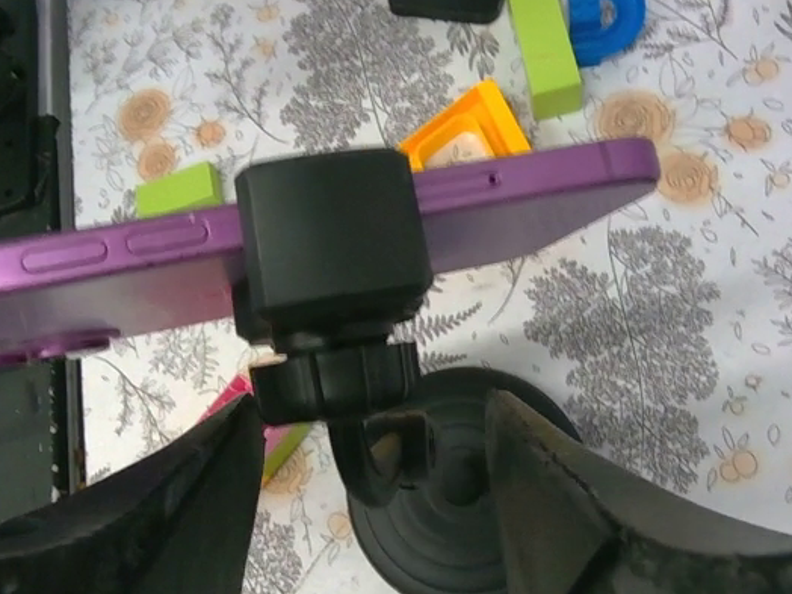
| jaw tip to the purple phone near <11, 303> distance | 7.9 cm |
